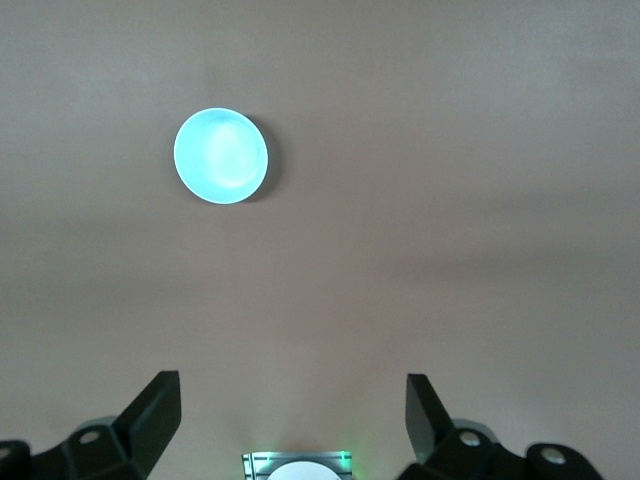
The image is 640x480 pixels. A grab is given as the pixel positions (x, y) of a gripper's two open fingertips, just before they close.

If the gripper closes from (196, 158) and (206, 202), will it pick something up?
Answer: No

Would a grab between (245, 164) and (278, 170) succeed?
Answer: Yes

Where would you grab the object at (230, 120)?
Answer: [[185, 194], [217, 166]]

